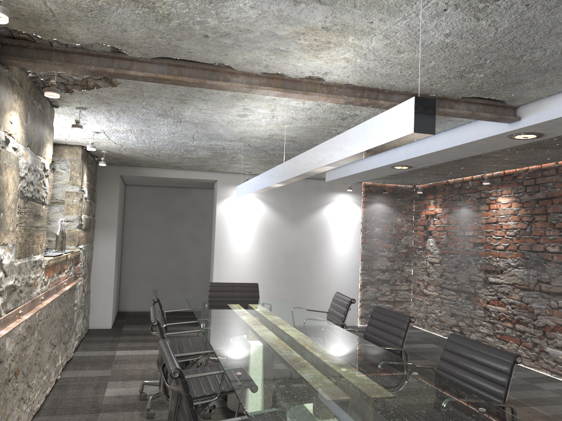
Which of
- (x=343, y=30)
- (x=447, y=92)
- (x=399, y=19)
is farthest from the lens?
(x=447, y=92)

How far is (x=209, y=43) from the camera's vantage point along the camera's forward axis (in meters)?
2.18

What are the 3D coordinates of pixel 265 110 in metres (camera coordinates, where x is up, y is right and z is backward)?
(0.68, -0.10, -3.32)

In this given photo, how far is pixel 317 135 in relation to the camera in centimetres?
409

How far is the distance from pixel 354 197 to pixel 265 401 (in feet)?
18.9

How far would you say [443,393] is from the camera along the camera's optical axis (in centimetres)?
189

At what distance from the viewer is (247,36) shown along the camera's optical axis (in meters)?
2.09

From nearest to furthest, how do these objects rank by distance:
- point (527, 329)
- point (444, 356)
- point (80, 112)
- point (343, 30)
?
point (343, 30)
point (444, 356)
point (80, 112)
point (527, 329)

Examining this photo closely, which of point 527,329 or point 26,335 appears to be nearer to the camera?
point 26,335

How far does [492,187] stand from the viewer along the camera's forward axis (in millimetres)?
4521

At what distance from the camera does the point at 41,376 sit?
342 centimetres

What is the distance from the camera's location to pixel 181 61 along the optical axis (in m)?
2.46

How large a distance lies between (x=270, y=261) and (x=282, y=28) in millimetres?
5141

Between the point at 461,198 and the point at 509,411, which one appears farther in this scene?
the point at 461,198

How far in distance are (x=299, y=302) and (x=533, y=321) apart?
3.55 meters

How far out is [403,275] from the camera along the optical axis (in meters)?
6.01

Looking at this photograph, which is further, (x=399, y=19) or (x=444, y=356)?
(x=444, y=356)

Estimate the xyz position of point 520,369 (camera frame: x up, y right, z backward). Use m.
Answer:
(-1.33, 2.00, -4.07)

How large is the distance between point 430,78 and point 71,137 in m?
3.48

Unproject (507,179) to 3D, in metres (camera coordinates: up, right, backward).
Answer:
(0.28, 2.02, -4.33)

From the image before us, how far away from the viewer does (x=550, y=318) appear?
149 inches

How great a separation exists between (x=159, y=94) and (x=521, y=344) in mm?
3490

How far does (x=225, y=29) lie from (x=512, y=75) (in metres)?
1.46
